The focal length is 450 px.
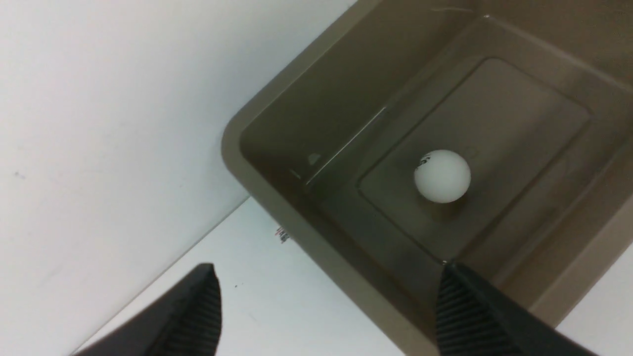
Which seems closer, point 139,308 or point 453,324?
point 453,324

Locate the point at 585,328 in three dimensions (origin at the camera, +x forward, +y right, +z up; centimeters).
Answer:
(30.1, 17.9, -9.7)

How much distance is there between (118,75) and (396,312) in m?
0.202

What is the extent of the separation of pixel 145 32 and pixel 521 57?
32.4 cm

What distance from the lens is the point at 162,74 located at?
27.0 centimetres

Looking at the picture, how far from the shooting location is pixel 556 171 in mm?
353

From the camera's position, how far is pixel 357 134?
40.4 centimetres

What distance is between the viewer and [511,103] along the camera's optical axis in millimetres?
389

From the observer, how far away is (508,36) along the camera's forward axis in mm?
417

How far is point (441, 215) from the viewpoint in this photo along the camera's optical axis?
13.97 inches

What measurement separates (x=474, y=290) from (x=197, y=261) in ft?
1.043

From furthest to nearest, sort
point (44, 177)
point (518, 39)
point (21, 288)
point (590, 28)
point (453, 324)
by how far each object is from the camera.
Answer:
point (518, 39)
point (590, 28)
point (21, 288)
point (44, 177)
point (453, 324)

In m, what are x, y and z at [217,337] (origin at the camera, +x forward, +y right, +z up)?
(0.117, -0.026, -0.040)

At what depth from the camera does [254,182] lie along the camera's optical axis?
0.287 m

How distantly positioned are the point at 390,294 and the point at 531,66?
0.854ft

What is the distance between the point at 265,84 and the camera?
0.333m

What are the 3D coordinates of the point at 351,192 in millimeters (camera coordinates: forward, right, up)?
(380, 28, -7)

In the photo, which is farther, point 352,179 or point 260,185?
point 352,179

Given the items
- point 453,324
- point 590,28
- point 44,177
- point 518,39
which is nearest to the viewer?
point 453,324

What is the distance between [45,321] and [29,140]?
186 mm

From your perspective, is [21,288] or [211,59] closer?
[211,59]

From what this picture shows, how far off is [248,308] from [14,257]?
16.4cm

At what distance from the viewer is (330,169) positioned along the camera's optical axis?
394mm
